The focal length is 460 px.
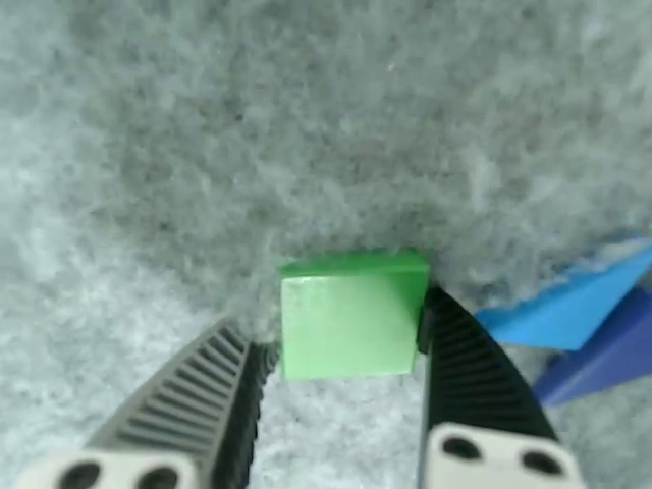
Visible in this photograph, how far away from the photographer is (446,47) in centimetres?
8.0

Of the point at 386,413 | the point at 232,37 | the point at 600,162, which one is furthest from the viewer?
the point at 386,413

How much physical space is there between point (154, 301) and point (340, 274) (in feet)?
0.138

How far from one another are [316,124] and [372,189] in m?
0.018

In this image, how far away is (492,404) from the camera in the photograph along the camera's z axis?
83 millimetres

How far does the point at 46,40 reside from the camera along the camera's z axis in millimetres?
74

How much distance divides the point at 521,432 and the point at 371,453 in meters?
0.080

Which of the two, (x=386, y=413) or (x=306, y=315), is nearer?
(x=306, y=315)

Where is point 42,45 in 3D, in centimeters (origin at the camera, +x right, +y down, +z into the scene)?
(-4.4, -3.1, 7.5)

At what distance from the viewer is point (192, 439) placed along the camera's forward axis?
7.8 cm

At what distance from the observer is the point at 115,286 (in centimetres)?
10.0

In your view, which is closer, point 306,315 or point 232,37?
point 232,37

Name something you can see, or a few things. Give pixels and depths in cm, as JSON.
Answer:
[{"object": "green square", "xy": [351, 317], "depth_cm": 10.3}, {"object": "blue triangle", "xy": [569, 307], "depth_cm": 11.0}]

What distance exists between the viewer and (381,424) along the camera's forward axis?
0.138 metres

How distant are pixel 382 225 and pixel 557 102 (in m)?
0.040

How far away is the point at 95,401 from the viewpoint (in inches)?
4.64

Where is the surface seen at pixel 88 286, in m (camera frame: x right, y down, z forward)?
(-0.049, 0.010, 0.100)

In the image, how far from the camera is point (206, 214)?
9.3 cm
